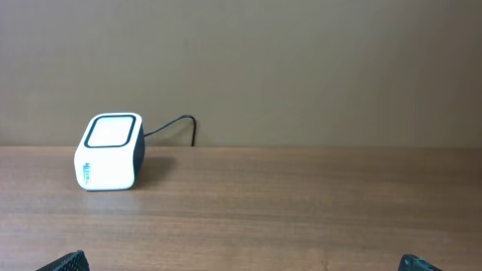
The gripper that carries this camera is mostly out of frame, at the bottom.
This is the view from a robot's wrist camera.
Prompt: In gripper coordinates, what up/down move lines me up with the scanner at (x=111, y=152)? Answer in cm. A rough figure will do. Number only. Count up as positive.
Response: -13

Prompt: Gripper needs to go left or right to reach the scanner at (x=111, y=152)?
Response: left

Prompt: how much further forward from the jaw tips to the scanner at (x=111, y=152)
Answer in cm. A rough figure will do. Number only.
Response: 36

